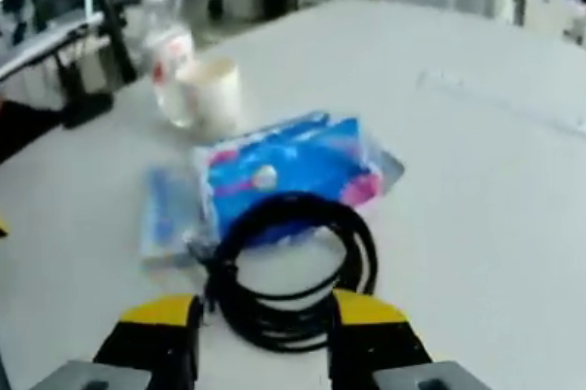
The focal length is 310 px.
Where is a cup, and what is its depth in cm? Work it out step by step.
Position in the image: (211, 83)
Opposite edges: (186, 102), (240, 93)
Span in pixels = √((240 - 186)² + (102 - 93)²) = 55 px
Physical span ≈ 5.3 cm
Distance from the camera = focal length · physical span / span in pixels = 310 · 5.3 / 55 = 29.9 cm
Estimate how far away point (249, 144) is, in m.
0.263
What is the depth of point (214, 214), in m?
0.217
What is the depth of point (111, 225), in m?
0.258
